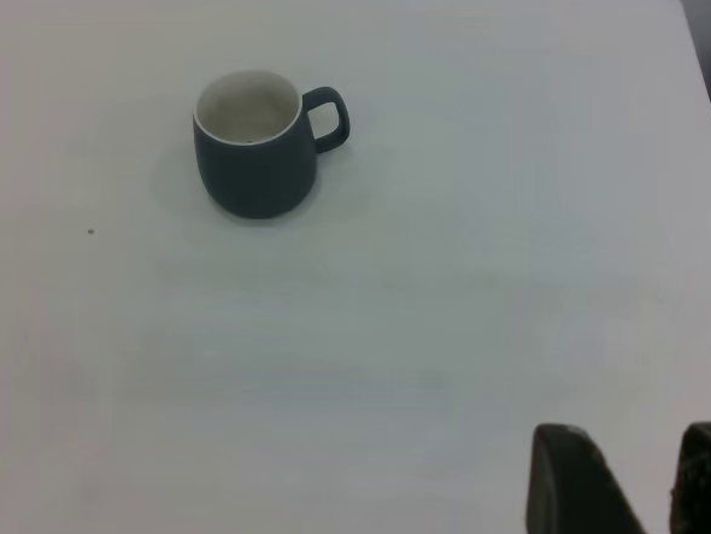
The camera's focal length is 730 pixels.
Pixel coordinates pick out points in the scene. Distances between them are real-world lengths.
Question: What's the spatial distance between the point at (545, 487) and the point at (675, 333)?
Answer: About 46.1 centimeters.

Question: What's the spatial distance between the point at (532, 70) and the point at (89, 403)?
Answer: About 46.3 centimeters.

Question: What's the spatial distance between the point at (477, 422) and the point at (405, 283)?
Answer: About 11.7 centimeters.

Question: which one is more distant the point at (405, 283) or the point at (54, 523)
Answer: The point at (405, 283).

